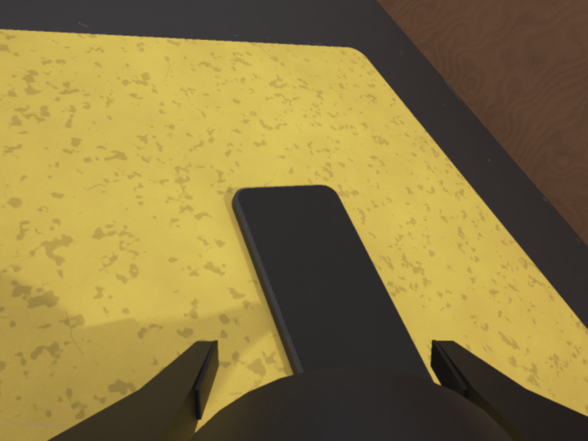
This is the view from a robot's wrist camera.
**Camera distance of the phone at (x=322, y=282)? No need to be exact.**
24cm

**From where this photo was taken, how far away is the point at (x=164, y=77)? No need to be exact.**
30cm

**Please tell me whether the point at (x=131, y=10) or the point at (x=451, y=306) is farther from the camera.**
the point at (x=131, y=10)

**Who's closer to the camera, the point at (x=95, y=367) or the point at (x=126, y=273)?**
the point at (x=95, y=367)

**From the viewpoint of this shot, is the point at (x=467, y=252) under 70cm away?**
yes

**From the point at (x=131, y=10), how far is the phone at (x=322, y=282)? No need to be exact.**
25cm

